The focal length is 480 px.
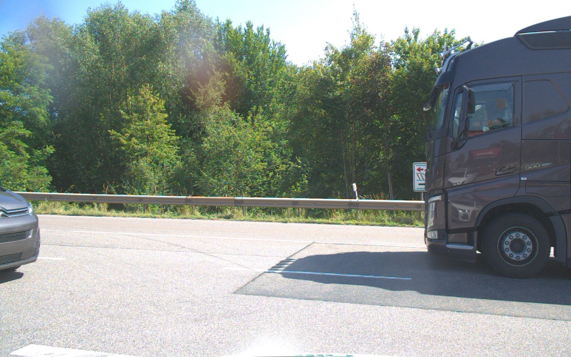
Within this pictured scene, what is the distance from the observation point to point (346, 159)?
2109 cm

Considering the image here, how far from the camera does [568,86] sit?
729cm

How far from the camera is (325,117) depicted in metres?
20.4

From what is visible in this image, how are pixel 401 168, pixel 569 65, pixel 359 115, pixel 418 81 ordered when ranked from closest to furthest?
1. pixel 569 65
2. pixel 418 81
3. pixel 359 115
4. pixel 401 168

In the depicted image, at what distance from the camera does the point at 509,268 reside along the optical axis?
7464 millimetres

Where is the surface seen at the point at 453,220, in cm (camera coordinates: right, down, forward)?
(262, 70, 772)

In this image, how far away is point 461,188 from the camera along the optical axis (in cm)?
762

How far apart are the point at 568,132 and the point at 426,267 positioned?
299 centimetres

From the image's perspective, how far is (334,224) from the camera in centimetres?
1488

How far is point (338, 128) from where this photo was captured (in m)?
20.3

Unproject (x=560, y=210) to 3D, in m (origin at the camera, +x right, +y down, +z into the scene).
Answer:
(4.13, 0.51, 7.32)

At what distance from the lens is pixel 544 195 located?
24.1 ft

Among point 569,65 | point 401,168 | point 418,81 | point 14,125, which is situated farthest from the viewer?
point 14,125

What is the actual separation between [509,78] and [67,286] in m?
7.18

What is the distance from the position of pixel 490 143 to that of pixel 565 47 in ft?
5.76

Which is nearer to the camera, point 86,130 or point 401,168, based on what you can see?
point 401,168

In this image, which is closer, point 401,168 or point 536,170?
point 536,170

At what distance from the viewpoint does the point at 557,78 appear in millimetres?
7352

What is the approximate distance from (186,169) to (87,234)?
1307 centimetres

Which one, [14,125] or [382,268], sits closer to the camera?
[382,268]

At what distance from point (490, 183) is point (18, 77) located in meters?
32.2

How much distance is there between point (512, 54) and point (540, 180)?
191cm

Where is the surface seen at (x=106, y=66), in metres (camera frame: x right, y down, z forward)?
(-14.20, -8.04, 37.09)
